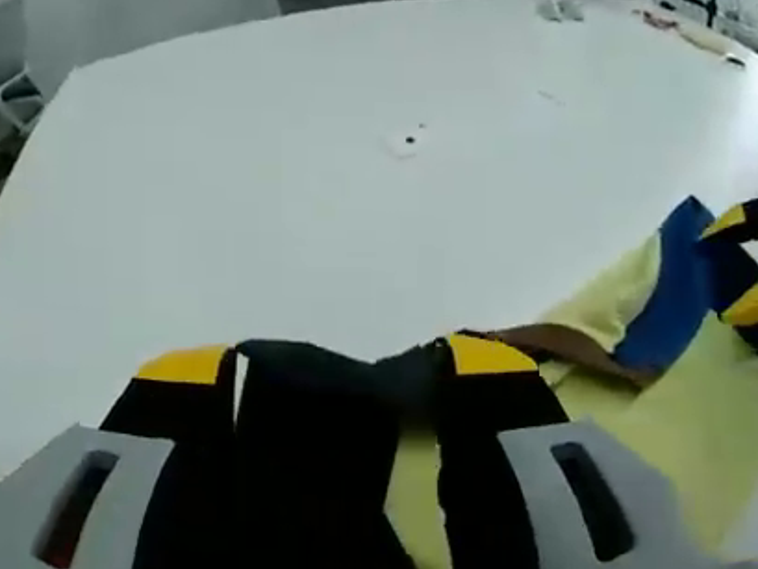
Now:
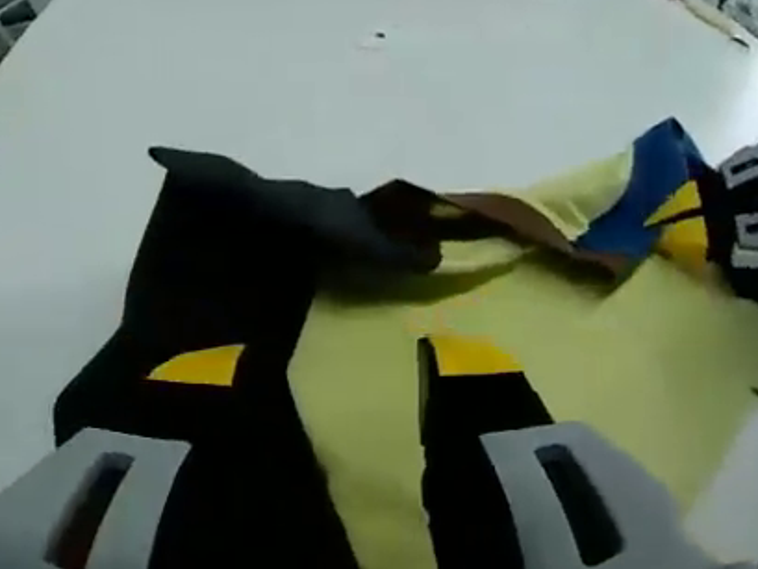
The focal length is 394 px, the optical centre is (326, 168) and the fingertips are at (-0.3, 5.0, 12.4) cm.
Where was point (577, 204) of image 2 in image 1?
[616, 313]
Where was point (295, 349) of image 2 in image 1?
[384, 486]
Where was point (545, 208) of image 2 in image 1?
[587, 326]
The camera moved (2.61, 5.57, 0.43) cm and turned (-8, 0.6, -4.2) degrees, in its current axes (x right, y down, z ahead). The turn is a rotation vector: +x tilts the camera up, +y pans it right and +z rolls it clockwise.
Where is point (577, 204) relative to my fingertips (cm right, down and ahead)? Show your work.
Match in image 1: (616, 313)
Lens distortion: too large to triangulate
Depth ≈ 19.6 cm
Right of the camera ≈ 14.7 cm
Down from the camera ≈ 2.1 cm
Offset = (right, down, depth) - fingertips = (14.7, 2.1, 19.6) - (-0.3, 5.0, 12.4) = (15.0, -2.9, 7.2) cm
Would the fingertips close on that exact spot? no
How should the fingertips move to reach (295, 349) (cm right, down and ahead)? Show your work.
Match in image 1: (384, 486)
Lens distortion: too large to triangulate
Depth ≈ 15.6 cm
Right of the camera ≈ -1.3 cm
Down from the camera ≈ 7.8 cm
Offset = (right, down, depth) - fingertips = (-1.3, 7.8, 15.6) - (-0.3, 5.0, 12.4) = (-1.0, 2.8, 3.2) cm
Would the fingertips close on that exact spot? no
